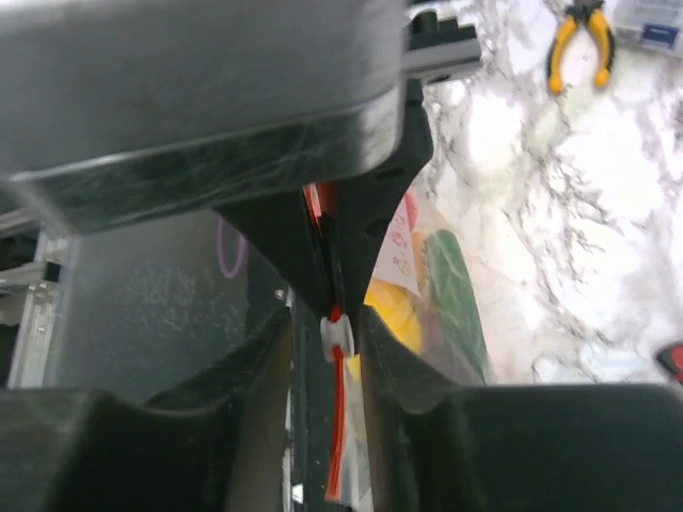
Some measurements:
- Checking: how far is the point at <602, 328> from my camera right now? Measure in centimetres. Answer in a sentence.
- The point at <602, 328> lies at roughly 33.9 centimeters from the camera.
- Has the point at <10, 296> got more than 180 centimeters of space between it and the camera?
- no
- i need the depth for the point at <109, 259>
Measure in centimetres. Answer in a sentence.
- The camera sees the point at <109, 259> at a depth of 63.8 centimeters.
